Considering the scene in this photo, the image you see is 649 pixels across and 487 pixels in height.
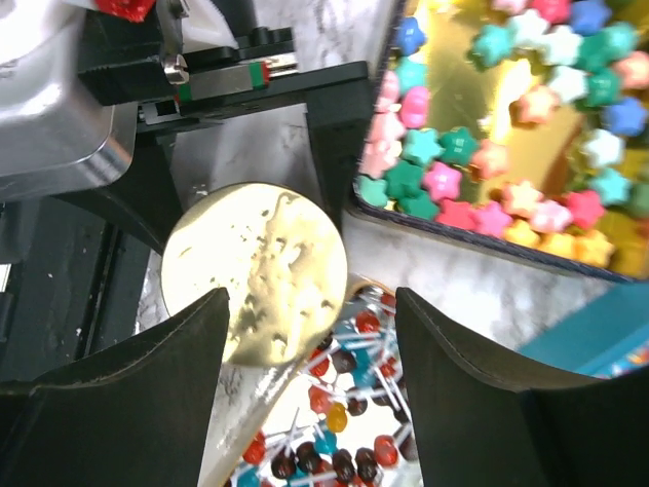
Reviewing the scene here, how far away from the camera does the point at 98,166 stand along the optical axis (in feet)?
0.264

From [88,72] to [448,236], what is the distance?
0.176 m

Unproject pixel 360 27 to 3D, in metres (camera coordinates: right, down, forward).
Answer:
(0.023, -0.134, 0.249)

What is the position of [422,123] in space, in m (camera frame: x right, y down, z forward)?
(0.056, -0.068, 0.229)

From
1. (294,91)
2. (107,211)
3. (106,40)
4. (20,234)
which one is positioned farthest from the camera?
(20,234)

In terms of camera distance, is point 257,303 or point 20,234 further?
point 20,234

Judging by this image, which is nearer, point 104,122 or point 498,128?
point 104,122

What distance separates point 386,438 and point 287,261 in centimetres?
13.5

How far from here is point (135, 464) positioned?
0.078 meters

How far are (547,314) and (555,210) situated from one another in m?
0.071

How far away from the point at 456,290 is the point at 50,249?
0.809ft

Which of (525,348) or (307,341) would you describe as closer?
(307,341)

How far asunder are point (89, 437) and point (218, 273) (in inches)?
4.51

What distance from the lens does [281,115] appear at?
0.805 ft

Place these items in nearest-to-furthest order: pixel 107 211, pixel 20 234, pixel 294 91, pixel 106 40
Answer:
pixel 106 40, pixel 294 91, pixel 107 211, pixel 20 234

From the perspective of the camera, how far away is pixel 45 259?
9.30 inches

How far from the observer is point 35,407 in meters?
0.052

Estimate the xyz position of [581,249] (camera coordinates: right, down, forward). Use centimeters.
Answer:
(15.3, 0.3, 23.7)

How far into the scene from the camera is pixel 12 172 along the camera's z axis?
78 millimetres

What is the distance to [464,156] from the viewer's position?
236 millimetres

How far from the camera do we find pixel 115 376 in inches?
2.88

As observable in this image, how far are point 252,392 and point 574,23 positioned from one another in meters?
0.295

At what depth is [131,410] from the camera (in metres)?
0.077
